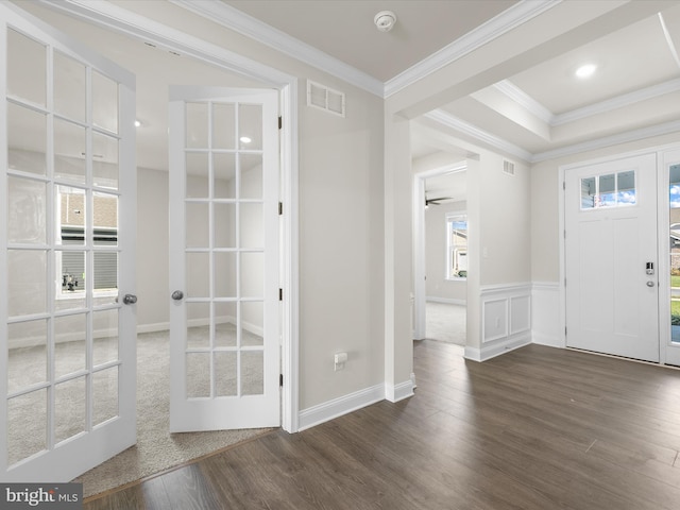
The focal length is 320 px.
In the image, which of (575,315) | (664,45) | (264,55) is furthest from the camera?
(575,315)

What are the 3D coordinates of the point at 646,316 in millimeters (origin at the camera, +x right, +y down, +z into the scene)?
(3521, 702, 3723)

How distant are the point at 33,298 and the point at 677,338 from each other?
18.5 feet

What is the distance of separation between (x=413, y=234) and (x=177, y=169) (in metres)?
3.53

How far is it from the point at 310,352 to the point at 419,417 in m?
0.98

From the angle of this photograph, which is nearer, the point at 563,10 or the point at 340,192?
the point at 563,10

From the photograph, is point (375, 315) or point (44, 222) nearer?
point (44, 222)

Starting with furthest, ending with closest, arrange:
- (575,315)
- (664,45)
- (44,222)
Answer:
(575,315), (664,45), (44,222)

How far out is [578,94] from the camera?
3.45m

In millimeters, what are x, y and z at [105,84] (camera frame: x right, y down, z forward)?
(-1365, -993, 1888)

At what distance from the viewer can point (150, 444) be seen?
2.05 meters

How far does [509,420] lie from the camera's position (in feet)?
7.93

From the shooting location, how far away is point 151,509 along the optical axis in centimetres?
154

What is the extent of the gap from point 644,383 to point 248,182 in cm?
407

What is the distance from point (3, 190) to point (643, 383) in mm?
4980

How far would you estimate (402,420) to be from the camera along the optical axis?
2422 mm

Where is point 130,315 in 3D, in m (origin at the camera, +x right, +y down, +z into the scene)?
(-1.30, 0.37, 2.00)

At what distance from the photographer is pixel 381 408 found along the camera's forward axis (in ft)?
8.58

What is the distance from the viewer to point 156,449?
200 cm

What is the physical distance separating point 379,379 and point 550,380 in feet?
5.90

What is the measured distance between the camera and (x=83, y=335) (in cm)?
179

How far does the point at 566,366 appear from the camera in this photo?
3.64m

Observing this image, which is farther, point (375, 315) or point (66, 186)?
point (375, 315)
